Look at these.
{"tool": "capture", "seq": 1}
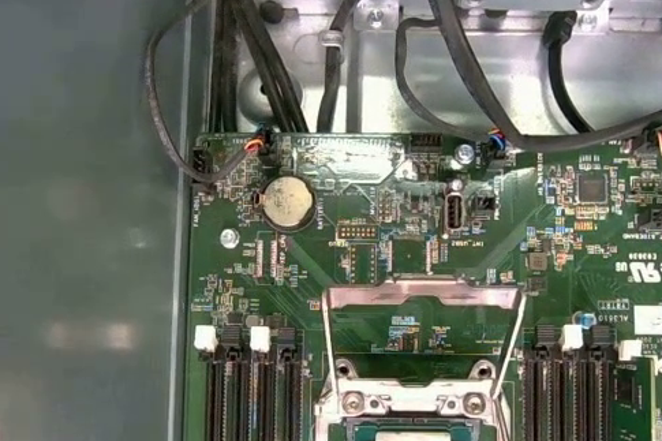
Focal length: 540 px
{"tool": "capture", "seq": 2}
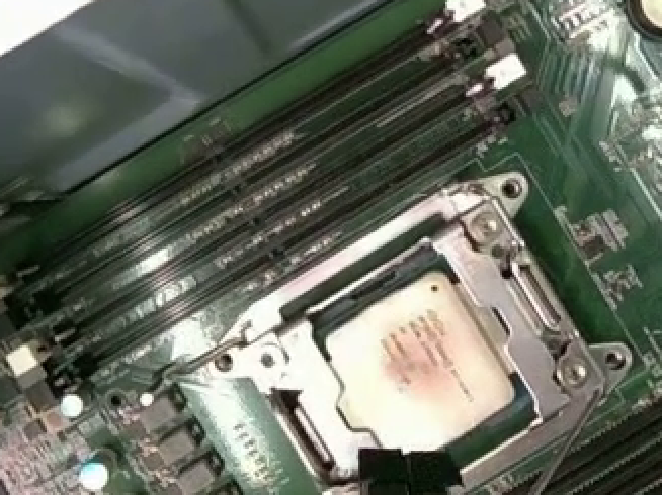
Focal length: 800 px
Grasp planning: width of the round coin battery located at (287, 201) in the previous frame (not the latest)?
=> approximately 24 mm
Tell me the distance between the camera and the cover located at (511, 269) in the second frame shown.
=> approximately 218 mm
